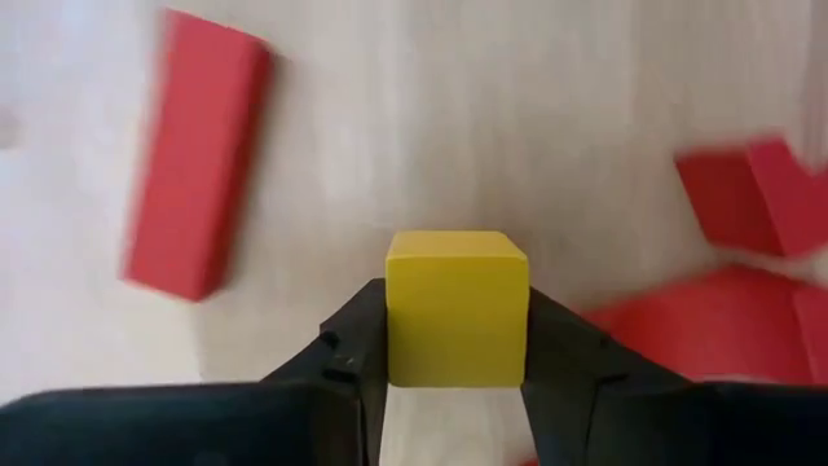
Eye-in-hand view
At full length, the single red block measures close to 0.075m.
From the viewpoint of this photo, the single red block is 0.112m away.
